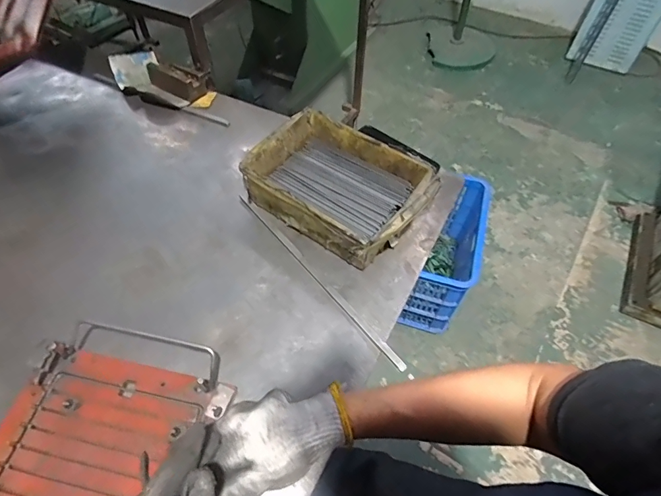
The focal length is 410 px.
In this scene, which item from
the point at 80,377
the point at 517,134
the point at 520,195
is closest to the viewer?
the point at 80,377

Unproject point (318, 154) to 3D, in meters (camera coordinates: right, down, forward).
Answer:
(-0.022, -0.156, 0.685)

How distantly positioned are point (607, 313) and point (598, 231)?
1.109ft

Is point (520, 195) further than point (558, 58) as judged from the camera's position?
No

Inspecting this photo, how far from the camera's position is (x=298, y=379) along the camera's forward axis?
0.498 m

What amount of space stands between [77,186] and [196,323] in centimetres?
32.7

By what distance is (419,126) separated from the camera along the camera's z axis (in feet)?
6.146

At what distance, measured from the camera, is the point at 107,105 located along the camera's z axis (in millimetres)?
761

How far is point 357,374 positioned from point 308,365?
6.2 centimetres

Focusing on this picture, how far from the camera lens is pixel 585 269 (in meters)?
1.430

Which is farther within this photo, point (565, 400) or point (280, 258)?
point (280, 258)

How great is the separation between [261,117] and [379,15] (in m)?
1.921

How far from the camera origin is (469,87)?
2003 millimetres

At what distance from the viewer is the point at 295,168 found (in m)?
0.667

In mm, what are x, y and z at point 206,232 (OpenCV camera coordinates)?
(-189, -24, 609)

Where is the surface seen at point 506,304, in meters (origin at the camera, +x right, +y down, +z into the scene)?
(0.559, 0.180, 1.343)

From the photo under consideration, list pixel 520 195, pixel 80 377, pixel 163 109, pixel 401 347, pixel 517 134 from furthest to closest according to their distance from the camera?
pixel 517 134, pixel 520 195, pixel 401 347, pixel 163 109, pixel 80 377

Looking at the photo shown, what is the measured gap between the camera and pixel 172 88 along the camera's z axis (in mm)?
798

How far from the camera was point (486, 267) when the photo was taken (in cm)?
145.0

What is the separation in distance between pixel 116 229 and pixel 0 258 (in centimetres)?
16.1

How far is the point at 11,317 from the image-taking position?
20.60 inches

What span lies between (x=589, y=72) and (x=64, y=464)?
8.155 ft

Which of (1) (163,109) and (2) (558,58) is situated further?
(2) (558,58)
